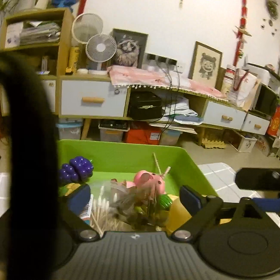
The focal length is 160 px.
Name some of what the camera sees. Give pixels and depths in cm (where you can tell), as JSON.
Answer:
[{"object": "blurred tortoiseshell hair clip", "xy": [132, 204], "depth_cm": 18.6}, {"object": "green plastic bin", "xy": [125, 157], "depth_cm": 30.3}, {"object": "pink pig toy", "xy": [151, 181]}]

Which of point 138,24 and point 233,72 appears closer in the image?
point 138,24

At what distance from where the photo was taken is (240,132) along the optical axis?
51.24 inches

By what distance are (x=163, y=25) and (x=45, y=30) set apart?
0.792m

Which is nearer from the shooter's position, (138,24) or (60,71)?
(60,71)

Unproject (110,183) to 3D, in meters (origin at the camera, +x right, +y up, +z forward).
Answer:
(-0.036, -0.052, 0.188)

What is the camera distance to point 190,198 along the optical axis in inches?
4.57

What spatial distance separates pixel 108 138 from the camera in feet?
3.320

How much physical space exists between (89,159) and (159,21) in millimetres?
1115

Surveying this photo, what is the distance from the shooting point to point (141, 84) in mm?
845

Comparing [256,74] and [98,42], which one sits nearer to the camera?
[98,42]

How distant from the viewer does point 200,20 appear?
0.957 m

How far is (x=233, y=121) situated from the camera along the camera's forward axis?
3.750 feet

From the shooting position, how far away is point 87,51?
0.828m

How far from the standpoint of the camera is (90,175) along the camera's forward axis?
259 millimetres

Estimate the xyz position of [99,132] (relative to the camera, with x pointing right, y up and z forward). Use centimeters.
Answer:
(-26.2, 4.9, 101.2)

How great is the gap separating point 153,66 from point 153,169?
0.952 meters

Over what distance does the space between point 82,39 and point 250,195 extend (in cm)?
114.2
